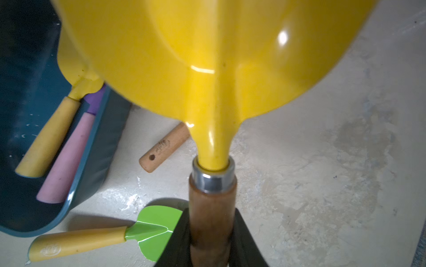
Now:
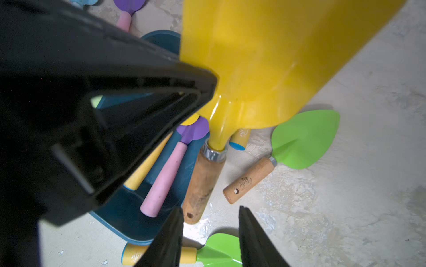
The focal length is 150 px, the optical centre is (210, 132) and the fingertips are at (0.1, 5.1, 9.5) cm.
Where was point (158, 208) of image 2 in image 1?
[60, 192]
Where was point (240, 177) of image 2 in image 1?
[158, 141]
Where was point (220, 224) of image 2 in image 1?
[151, 196]
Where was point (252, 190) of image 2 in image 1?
[177, 154]
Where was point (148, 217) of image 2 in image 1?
[48, 203]
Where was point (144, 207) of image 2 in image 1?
[40, 194]
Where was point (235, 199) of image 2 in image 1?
[151, 166]
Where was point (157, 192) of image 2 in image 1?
[57, 174]
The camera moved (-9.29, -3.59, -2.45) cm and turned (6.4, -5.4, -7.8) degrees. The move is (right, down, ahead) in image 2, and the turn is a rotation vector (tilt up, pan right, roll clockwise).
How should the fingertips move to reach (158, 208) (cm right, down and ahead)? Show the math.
Same point in image 1: (60, 192)
Lens distortion: small
Corrected for the turn = (60, 192) rotated by (-6.4, 5.4, 7.8) degrees = (73, 187)
Shift in x = 73 − 158 = -85 px
Pixels from centre = 73 − 210 = -137 px
Depth = (focal length × move right − pixels from centre × move ahead) / shift = (150 × (-9.29) − (-137) × (-2.45)) / (-85) = (-1393.5 − 335.65) / (-85) = -1729.15 / (-85) = 20.3 cm
Right of the camera ≈ -7.1 cm
Down from the camera ≈ 9.7 cm
Offset = (right, down, depth) − fingertips = (-7.1, 9.7, 20.3) − (0.1, 5.1, 9.5) = (-7.2, 4.6, 10.8) cm
Is that point where the fingertips would close? no
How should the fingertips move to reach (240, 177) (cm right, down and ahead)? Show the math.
Same point in image 1: (158, 141)
Lens distortion: small
Corrected for the turn = (158, 141) rotated by (-6.4, 5.4, 7.8) degrees = (171, 151)
Shift in x = 171 − 240 = -69 px
Pixels from centre = 171 − 210 = -39 px
Depth = (focal length × move right − pixels from centre × move ahead) / shift = (150 × (-9.29) − (-39) × (-2.45)) / (-69) = (-1393.5 − 95.55) / (-69) = -1489.05 / (-69) = 21.6 cm
Right of the camera ≈ 4.4 cm
Down from the camera ≈ 6.1 cm
Offset = (right, down, depth) − fingertips = (4.4, 6.1, 21.6) − (0.1, 5.1, 9.5) = (4.3, 1.0, 12.1) cm
Is that point where the fingertips would close? no
